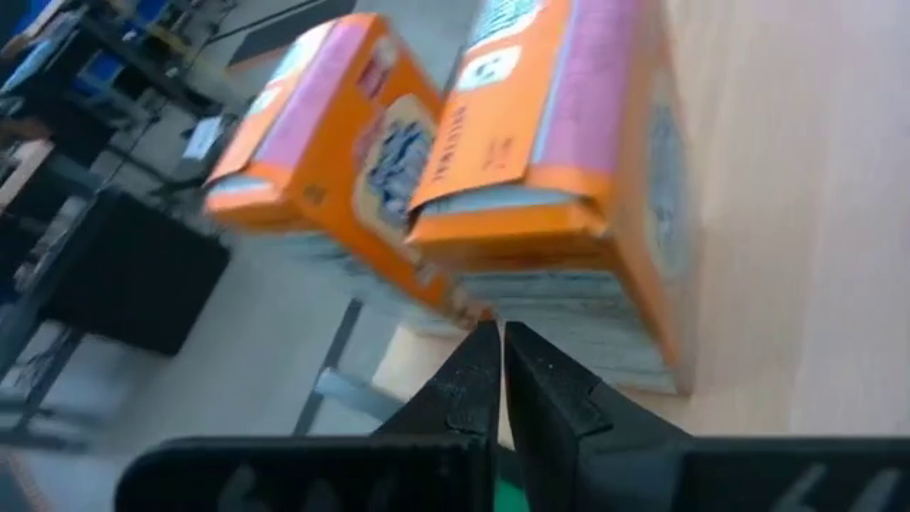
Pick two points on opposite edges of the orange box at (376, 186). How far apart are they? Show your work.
Real size ≈ 7.6 cm
Endpoints: (328, 273), (433, 87)
Size in pixels = √((433 − 328)² + (273 − 87)²) = 214 px
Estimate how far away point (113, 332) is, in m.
1.905
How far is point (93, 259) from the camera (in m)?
1.844
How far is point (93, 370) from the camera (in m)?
2.441
